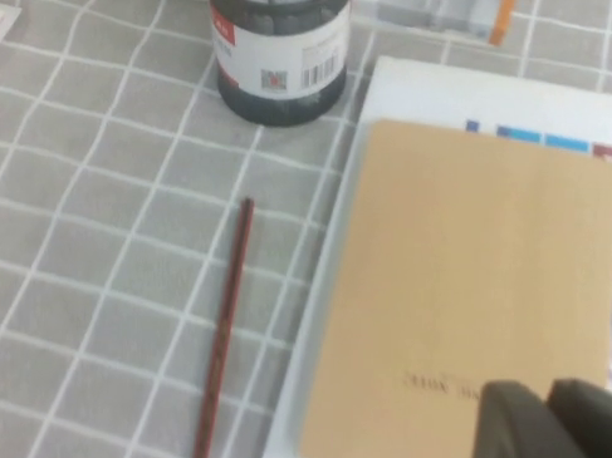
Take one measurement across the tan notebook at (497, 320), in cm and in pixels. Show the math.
True size ≈ 14.1 cm
Edges: (336, 285), (609, 345)
Apparent size = sqrt((609 - 336)^2 + (345 - 285)^2) = 280 px
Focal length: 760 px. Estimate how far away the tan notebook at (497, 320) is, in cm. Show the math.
Distance from the camera = focal length * true size / apparent size = 760 * 14.1 / 280 = 38.3 cm
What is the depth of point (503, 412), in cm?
10.6
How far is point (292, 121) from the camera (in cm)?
47.7
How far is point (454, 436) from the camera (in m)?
0.365
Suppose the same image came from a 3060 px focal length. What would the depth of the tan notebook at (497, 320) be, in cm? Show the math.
Distance from the camera = focal length * true size / apparent size = 3060 * 14.1 / 280 = 154.1 cm
